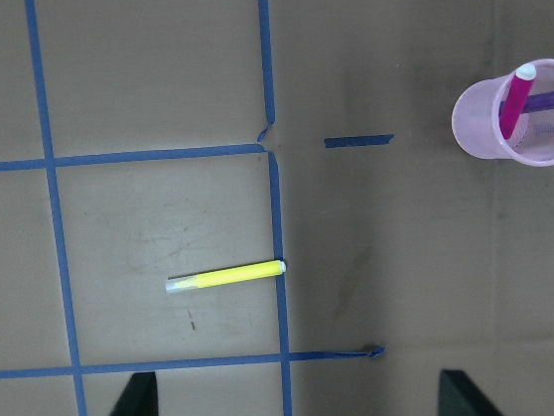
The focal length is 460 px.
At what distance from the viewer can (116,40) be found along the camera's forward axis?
472 millimetres

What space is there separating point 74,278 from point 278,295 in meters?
0.228

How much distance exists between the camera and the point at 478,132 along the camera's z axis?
0.434 m

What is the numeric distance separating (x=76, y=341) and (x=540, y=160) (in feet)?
1.670

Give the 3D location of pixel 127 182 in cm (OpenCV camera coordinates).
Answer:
(-16.2, -2.8, 49.3)

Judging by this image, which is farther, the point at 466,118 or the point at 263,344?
the point at 263,344

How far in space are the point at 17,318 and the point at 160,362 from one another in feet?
0.554

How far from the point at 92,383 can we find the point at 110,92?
0.330 m

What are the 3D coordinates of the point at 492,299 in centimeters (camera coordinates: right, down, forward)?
(24.2, 10.3, 52.1)

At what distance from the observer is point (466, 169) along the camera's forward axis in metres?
0.499

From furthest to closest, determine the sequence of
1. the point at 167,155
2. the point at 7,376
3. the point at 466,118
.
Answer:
1. the point at 7,376
2. the point at 167,155
3. the point at 466,118

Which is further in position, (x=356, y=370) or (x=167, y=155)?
(x=356, y=370)

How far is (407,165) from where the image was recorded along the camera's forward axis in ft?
1.632

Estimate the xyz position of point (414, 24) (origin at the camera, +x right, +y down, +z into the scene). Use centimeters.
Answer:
(14.2, -19.0, 47.7)

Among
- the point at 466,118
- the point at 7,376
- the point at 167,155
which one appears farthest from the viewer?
the point at 7,376

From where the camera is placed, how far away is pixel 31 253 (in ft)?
1.645

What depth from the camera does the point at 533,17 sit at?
479 millimetres

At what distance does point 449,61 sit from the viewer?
1.585 feet

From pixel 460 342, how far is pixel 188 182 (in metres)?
0.356

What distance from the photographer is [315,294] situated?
516mm

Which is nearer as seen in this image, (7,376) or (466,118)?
(466,118)

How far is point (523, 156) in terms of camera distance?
43.3 centimetres

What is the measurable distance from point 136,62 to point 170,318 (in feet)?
0.921
